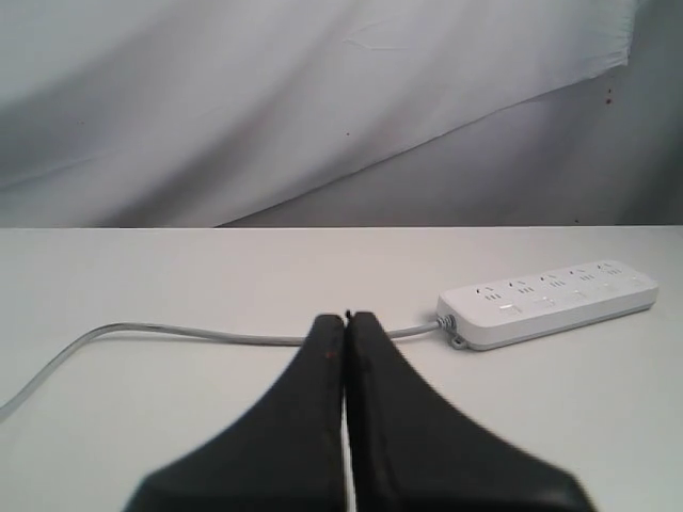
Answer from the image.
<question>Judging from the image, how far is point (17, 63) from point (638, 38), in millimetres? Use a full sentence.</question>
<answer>The estimated distance from point (638, 38) to point (17, 63) is 1148 mm.</answer>
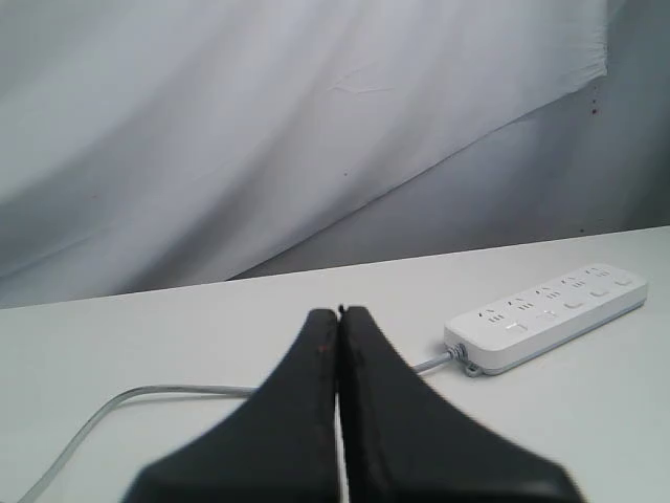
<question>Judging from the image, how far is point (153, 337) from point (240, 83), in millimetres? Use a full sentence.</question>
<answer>The estimated distance from point (240, 83) to point (153, 337) is 515 mm.</answer>
